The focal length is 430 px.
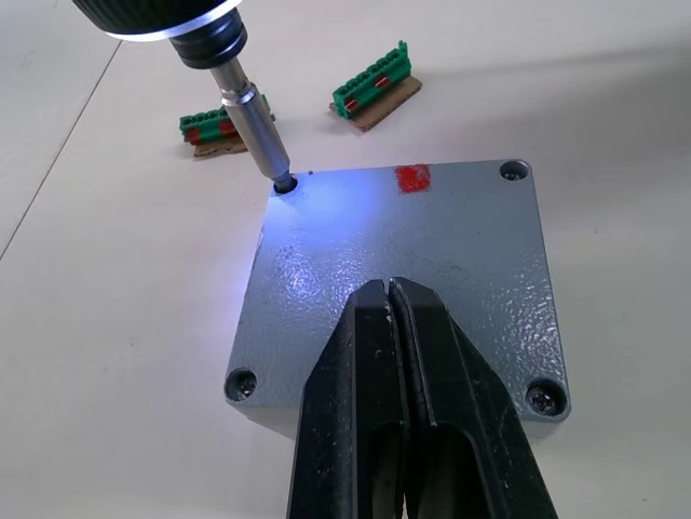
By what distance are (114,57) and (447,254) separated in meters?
0.308

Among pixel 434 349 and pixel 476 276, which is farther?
pixel 476 276

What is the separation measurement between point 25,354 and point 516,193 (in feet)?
0.689

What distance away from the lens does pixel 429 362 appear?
0.069 metres

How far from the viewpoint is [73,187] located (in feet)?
0.772

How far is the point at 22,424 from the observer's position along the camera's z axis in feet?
0.546

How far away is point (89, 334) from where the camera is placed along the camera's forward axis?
183 millimetres

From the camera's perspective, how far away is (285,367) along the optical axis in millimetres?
99

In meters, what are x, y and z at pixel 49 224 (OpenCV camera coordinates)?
(-0.161, -0.019, 0.224)

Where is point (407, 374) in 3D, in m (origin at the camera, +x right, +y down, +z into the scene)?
(0.010, 0.019, 0.071)

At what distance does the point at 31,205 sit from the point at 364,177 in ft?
0.693

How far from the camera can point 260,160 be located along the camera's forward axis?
0.387 feet

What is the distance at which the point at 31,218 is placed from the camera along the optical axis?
0.228m

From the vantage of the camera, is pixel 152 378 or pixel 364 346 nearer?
pixel 364 346

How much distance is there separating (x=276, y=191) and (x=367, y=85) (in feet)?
0.368

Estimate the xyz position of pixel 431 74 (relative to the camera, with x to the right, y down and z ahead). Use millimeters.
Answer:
(46, -103, 232)

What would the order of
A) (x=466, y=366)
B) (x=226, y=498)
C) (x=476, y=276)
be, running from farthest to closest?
(x=226, y=498)
(x=476, y=276)
(x=466, y=366)

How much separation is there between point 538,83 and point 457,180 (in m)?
0.130

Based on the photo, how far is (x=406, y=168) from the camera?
5.03 inches

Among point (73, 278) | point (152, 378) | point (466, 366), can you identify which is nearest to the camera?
point (466, 366)

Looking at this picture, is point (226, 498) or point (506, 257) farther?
point (226, 498)

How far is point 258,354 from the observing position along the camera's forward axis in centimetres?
10.2

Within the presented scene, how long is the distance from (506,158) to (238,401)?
6.24 inches
